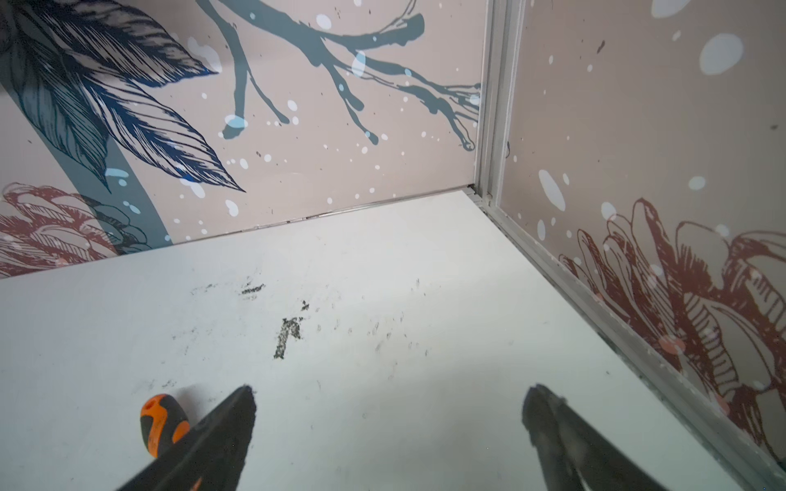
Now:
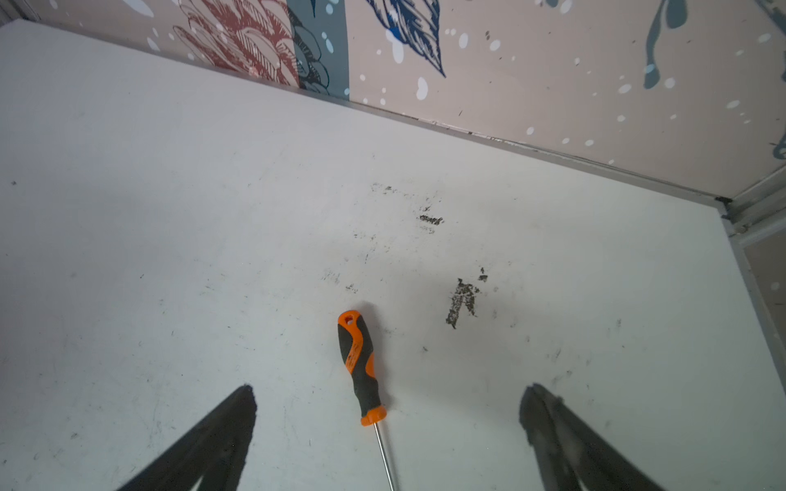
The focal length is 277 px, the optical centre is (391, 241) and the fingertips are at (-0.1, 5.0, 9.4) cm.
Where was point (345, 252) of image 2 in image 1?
[162, 356]
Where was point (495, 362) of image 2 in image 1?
[324, 363]
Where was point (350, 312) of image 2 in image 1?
[153, 398]
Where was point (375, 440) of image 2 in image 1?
out of view
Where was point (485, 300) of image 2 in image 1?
[309, 321]
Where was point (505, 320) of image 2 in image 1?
[328, 327]
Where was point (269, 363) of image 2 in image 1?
out of view
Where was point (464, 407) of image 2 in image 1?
[299, 417]
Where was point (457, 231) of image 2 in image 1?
[278, 286]
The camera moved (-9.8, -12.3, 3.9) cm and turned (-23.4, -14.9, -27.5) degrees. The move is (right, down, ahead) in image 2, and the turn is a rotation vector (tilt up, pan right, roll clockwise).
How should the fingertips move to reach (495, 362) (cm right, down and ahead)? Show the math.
Same point in image 1: (324, 363)
Lens distortion: small
With the camera's turn undone = (324, 363) rotated by (23.4, 14.9, 27.5) degrees = (380, 221)
Disparity in y = 221 - 362 = -141 px
Pixels from centre = 221 - 241 = -20 px
Depth = (focal length * move down - pixels from centre * move ahead) / disparity = (277 * (-12.3) - (-20) * 3.9) / (-141) = (-3407.1 - (-78)) / (-141) = -3329.1 / (-141) = 23.6 cm
Right of the camera ≈ 8.9 cm
Down from the camera ≈ 9.7 cm
From the fingertips = (right, down, depth) - fingertips = (8.9, 9.7, 23.6) - (-0.1, 5.0, 9.4) = (9.0, 4.7, 14.2) cm
Between the fingers? no
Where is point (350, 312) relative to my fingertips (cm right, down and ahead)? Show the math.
Same point in image 1: (153, 398)
Lens distortion: small
With the camera's turn undone = (153, 398) rotated by (23.4, 14.9, 27.5) degrees = (254, 179)
Disparity in y = 179 - 312 = -133 px
Pixels from centre = 179 - 241 = -62 px
Depth = (focal length * move down - pixels from centre * move ahead) / disparity = (277 * (-12.3) - (-62) * 3.9) / (-133) = (-3407.1 - (-241.8)) / (-133) = -3165.3 / (-133) = 23.8 cm
Right of the camera ≈ -3.6 cm
Down from the camera ≈ 5.8 cm
From the fingertips = (right, down, depth) - fingertips = (-3.6, 5.8, 23.8) - (-0.1, 5.0, 9.4) = (-3.5, 0.8, 14.4) cm
Between the fingers? no
